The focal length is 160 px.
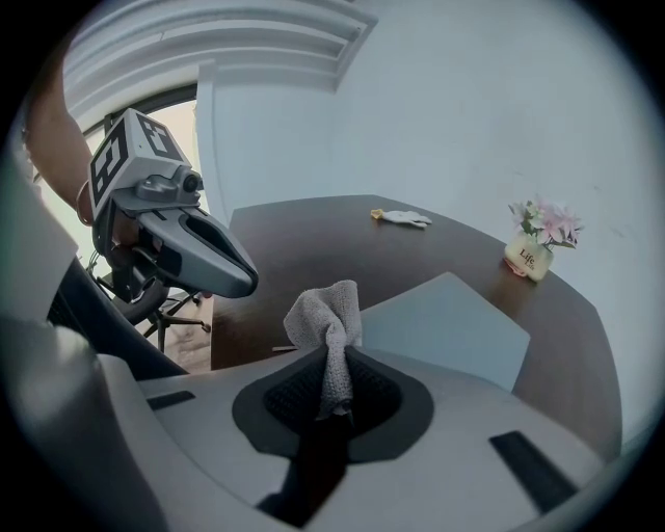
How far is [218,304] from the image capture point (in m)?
0.178

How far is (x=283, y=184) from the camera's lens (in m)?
1.145

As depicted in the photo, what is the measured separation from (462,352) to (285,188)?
137.9cm

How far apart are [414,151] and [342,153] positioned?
66.8cm

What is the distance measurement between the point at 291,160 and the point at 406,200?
926 millimetres

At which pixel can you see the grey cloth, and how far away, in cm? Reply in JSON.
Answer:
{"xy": [325, 317], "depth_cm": 12.2}

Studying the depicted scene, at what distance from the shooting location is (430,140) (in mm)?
540

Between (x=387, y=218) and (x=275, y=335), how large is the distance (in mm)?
444

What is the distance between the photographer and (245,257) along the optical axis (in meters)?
0.141

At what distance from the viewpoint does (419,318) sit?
15.4cm

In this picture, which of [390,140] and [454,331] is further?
[390,140]

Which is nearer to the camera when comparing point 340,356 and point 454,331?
point 340,356

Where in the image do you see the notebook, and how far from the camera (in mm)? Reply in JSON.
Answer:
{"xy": [448, 324], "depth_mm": 143}

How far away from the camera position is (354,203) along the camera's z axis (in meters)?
0.692

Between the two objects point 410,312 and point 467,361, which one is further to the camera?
point 410,312

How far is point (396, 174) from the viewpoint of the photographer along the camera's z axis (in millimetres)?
769

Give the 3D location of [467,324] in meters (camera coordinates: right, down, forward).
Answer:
(0.149, 0.064, 0.141)

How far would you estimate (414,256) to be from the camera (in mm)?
291

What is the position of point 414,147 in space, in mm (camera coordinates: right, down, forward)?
(394, -602, 621)
